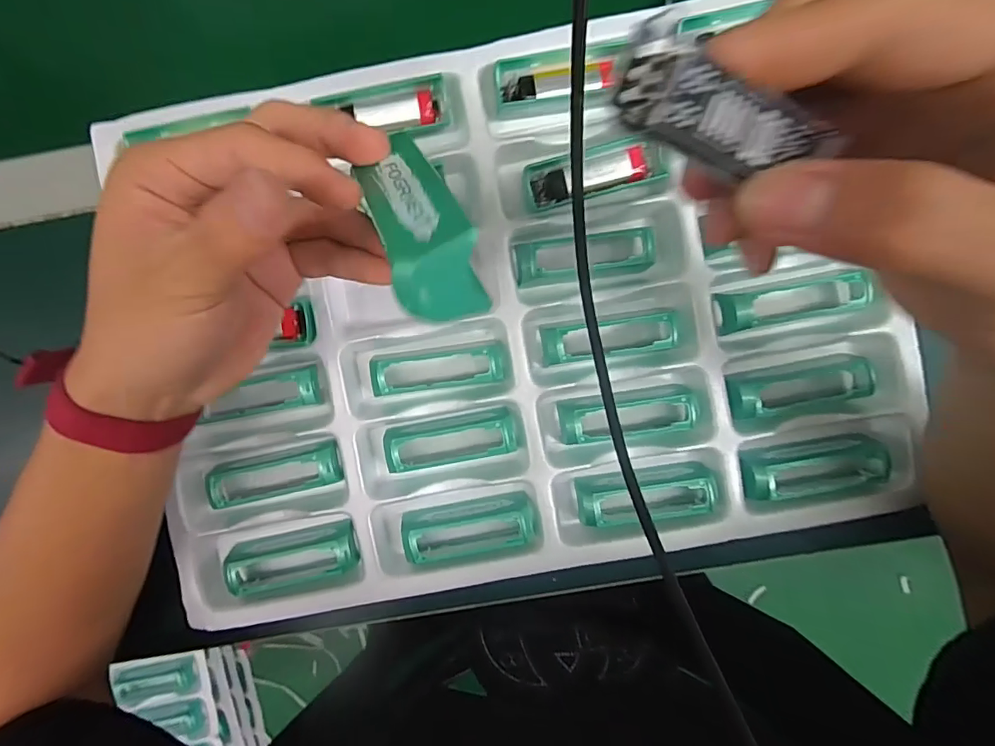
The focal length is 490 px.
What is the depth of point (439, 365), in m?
0.290
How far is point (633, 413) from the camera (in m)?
0.287
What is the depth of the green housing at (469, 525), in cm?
30.7
